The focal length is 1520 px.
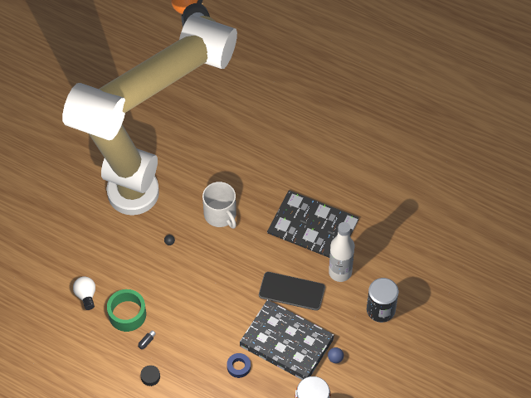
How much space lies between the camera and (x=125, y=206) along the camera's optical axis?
3.982 m

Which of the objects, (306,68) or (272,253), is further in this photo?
(306,68)

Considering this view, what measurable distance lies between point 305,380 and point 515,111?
3.460 ft

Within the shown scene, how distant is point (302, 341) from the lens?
3.787 meters

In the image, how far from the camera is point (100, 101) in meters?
3.469

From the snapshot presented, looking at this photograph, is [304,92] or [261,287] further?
[304,92]

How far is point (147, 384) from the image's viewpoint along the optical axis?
3753 millimetres

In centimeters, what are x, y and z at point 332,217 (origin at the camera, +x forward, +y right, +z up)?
(399.3, 17.5, -4.9)

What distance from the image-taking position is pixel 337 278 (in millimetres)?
3894

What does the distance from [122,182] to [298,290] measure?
530mm

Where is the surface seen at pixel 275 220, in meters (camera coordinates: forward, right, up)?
(3.990, 0.025, -0.056)

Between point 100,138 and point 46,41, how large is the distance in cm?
81.2

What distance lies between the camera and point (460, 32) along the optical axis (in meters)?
4.314

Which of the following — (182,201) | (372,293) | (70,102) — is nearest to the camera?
(70,102)

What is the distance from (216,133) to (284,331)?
25.17 inches

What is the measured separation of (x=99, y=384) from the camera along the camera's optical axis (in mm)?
3763

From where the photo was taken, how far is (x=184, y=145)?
4.121 metres
